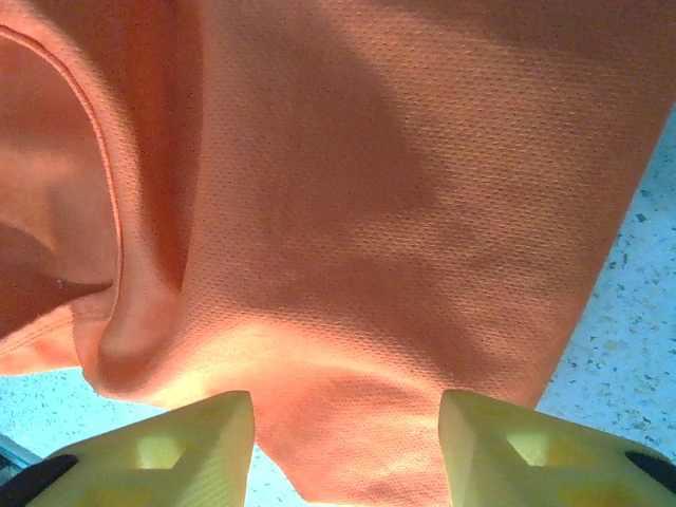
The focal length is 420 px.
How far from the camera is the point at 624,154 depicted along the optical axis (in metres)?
0.102

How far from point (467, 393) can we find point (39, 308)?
200 mm

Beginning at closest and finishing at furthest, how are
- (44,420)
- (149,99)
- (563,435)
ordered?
(563,435)
(149,99)
(44,420)

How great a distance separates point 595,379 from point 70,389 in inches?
11.92

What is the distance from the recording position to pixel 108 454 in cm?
6.5

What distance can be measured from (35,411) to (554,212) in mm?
365

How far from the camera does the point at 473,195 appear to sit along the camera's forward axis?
0.106 m

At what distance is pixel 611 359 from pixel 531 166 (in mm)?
83

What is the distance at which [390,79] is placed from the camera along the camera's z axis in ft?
0.339

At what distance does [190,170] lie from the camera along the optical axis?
133 millimetres

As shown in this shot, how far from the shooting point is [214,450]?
2.71 inches

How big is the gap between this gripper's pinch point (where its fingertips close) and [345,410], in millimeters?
50

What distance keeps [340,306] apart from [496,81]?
0.069 m

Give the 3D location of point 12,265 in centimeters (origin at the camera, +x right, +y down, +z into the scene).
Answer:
(-15.8, 0.4, 19.7)

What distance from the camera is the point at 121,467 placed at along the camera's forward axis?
0.067 meters

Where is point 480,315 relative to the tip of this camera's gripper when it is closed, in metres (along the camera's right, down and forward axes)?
(0.038, -0.018, 0.023)

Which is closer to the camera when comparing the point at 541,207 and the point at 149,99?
the point at 541,207

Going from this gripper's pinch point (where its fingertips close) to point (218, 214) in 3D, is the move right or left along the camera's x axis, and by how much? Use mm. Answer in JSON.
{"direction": "left", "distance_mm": 35}

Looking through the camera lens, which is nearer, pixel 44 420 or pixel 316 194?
pixel 316 194

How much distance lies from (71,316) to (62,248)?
33 millimetres

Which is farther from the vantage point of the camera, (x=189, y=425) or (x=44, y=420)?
(x=44, y=420)

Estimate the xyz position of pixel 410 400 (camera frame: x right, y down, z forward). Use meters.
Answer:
(0.022, 0.045, 0.130)

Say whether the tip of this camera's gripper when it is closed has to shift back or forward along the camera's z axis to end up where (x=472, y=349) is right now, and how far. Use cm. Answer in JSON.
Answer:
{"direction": "forward", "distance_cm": 2.6}

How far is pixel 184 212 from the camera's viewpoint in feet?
0.446

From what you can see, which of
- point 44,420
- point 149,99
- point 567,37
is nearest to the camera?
point 567,37

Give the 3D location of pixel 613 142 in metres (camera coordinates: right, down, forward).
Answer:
(0.067, -0.028, 0.100)

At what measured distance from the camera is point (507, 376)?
0.121 meters
